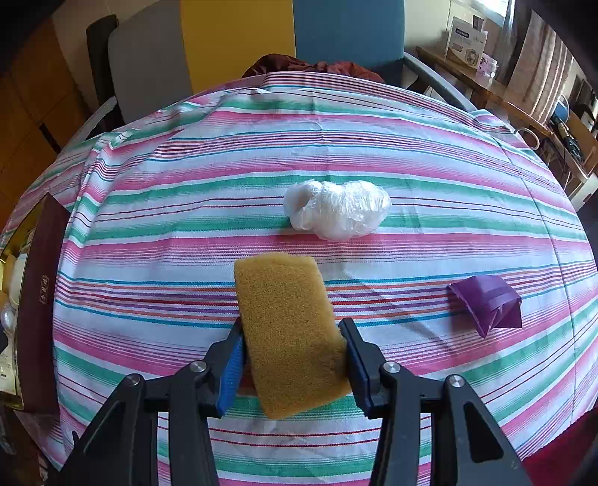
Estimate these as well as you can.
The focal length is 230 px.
Q1. Is the spot at (253,362) more remote from the camera than the spot at (341,294)? (yes/no)
A1. No

Q2. Are the camera and the spot at (233,184) less than 3 inches apart? (yes/no)
A2. No

Q3. Estimate depth: the spot at (321,436). Answer in a sentence.
A3. From where the picture was taken, the spot at (321,436) is about 4.4 inches away.

Q4. Range to the spot at (321,273)? Answer in a sentence.
A4. By my estimate, the spot at (321,273) is 6.4 inches from the camera.

Q5. Estimate the distance between the camera and the spot at (429,327). Answer in a sentence.
A5. The distance from the camera to the spot at (429,327) is 5.5 inches.

Q6. The spot at (243,248) is how far from the camera? Answer in a sentence.
A6. The spot at (243,248) is at a depth of 6.8 inches.

